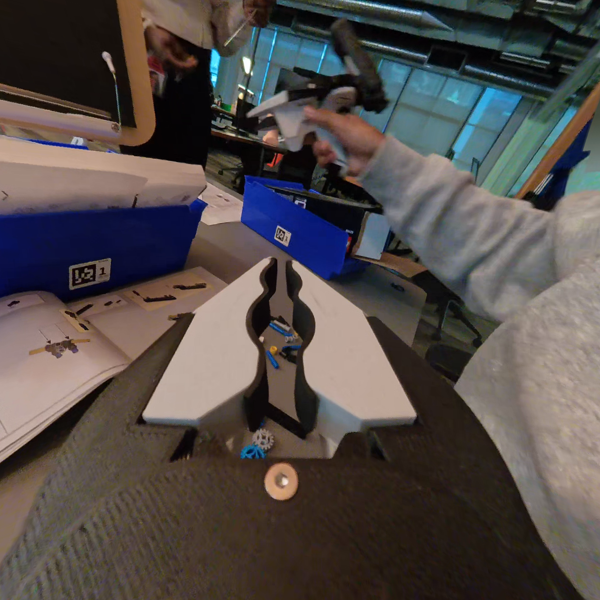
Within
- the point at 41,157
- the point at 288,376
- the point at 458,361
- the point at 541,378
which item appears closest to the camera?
the point at 41,157

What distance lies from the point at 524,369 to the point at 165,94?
1.37 meters

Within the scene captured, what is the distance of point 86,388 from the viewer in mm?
188

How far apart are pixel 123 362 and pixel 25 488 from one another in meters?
0.08

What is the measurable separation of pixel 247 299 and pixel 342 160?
400mm

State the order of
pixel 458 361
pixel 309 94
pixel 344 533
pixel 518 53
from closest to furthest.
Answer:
1. pixel 344 533
2. pixel 309 94
3. pixel 458 361
4. pixel 518 53

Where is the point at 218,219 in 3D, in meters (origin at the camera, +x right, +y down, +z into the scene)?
(-0.184, -0.180, 0.610)

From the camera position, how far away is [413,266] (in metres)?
0.58

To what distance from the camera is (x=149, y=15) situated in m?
0.80

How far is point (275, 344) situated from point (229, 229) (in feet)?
1.13

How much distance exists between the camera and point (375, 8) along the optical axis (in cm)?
393.4

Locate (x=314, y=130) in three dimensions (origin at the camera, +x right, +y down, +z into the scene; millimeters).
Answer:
(21, -256, 417)

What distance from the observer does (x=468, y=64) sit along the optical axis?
457.7 cm

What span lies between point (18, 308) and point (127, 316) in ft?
0.27

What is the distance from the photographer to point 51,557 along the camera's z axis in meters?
0.04

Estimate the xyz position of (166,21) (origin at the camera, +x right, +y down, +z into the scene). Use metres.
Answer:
(-0.421, -0.878, 0.831)

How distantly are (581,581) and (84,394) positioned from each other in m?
0.31

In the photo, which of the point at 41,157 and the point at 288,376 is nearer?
the point at 41,157

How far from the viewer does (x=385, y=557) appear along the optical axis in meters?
0.04

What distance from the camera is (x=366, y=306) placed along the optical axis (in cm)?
51.6

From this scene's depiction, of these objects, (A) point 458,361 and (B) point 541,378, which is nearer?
(B) point 541,378

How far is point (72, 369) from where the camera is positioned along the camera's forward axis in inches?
7.70

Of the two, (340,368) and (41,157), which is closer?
(340,368)
